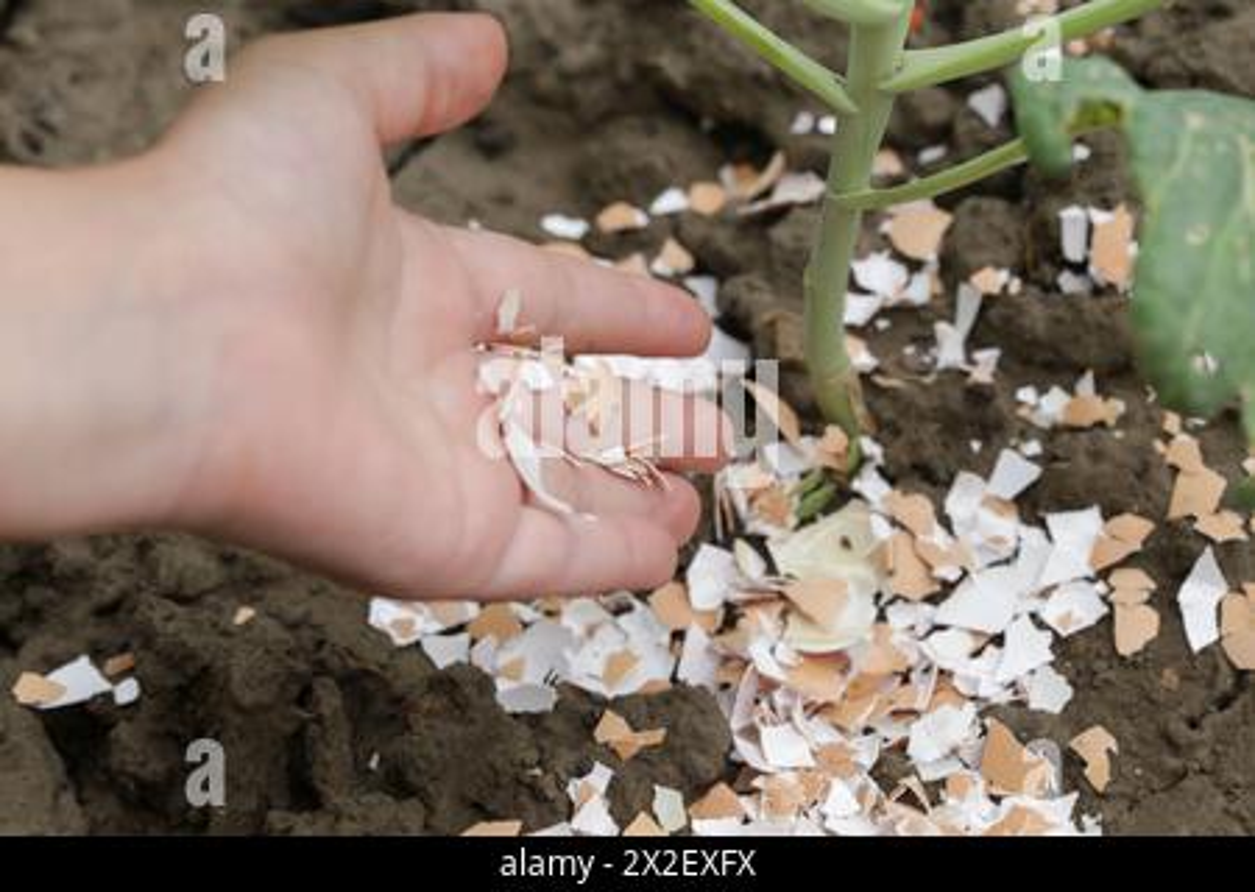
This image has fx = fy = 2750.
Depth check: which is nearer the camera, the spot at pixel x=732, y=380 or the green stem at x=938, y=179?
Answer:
Should be the green stem at x=938, y=179.
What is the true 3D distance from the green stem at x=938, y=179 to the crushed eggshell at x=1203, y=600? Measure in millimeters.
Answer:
138 mm
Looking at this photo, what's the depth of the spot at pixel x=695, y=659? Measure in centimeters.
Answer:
That's 70.1 cm.
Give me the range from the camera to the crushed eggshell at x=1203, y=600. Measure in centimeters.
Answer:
Approximately 69.4 cm.
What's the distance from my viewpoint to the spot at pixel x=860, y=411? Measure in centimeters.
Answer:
It's about 72.8 cm away.
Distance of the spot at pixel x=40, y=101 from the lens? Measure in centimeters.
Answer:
I'd say 80.2 cm.
